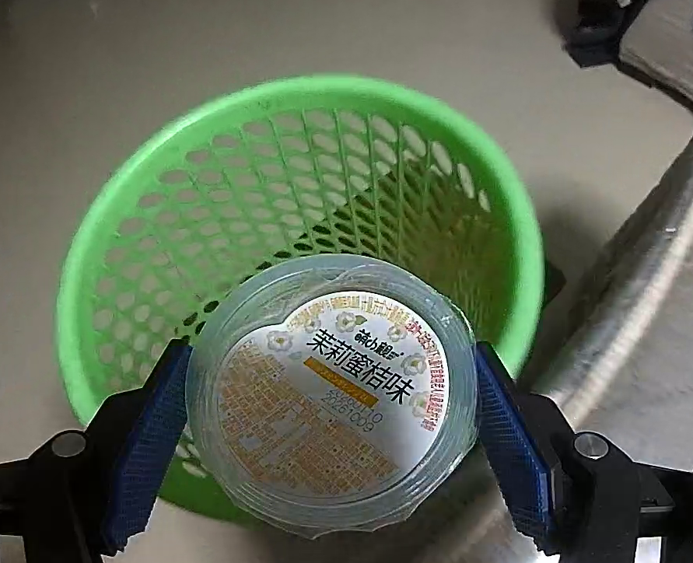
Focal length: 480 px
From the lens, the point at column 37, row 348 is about 100.4cm away.
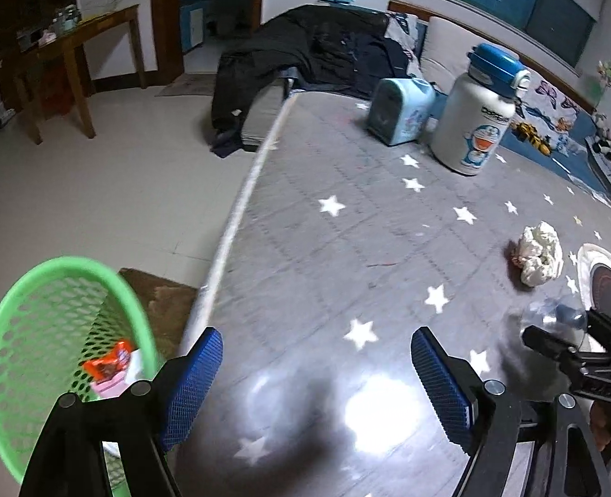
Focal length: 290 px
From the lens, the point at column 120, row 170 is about 122.4cm away.
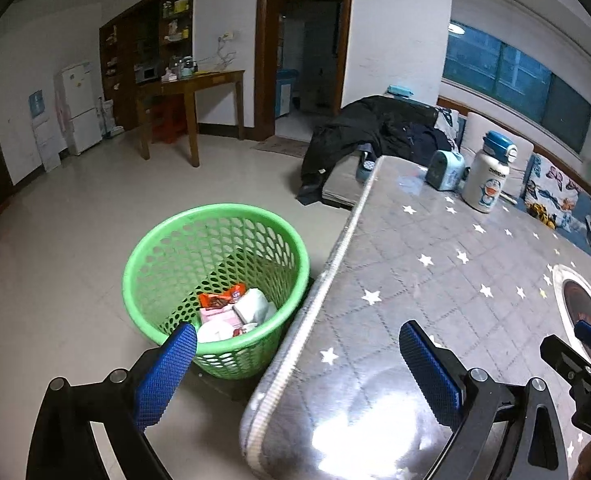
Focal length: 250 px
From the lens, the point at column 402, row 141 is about 133.5cm away.
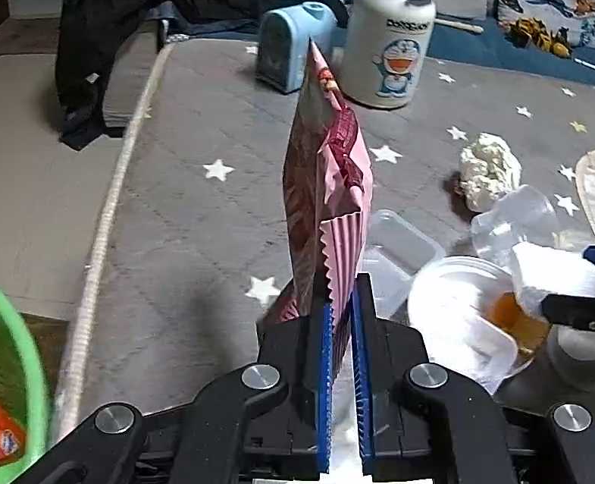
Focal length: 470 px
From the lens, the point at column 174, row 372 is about 26.2cm away.
